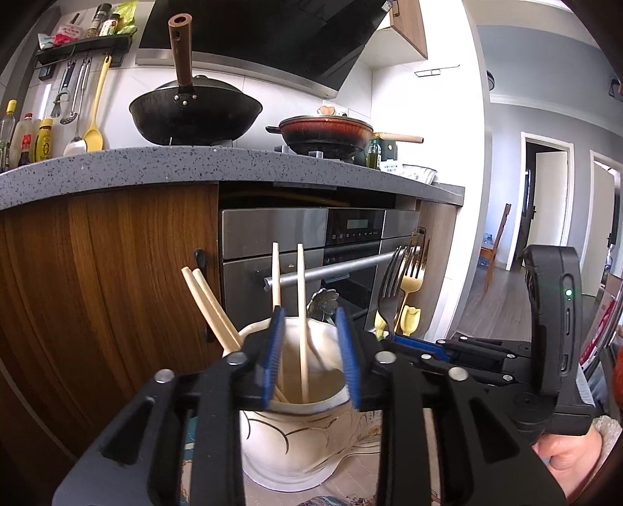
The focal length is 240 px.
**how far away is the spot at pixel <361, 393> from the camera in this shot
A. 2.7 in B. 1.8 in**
A. 2.7 in

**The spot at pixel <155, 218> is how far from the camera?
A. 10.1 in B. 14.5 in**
A. 10.1 in

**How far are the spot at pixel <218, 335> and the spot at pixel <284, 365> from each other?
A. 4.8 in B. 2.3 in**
B. 2.3 in

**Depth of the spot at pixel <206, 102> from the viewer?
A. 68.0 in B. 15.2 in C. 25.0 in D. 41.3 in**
B. 15.2 in

